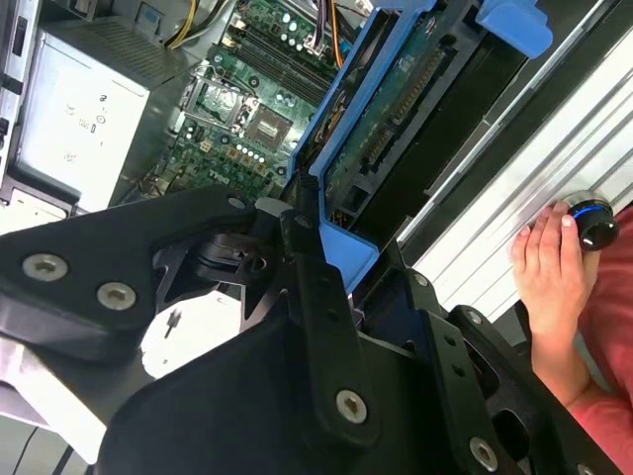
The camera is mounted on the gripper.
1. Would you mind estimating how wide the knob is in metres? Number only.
0.046
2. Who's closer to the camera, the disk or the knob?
disk
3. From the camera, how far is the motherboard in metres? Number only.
0.434
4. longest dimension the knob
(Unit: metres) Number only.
0.075
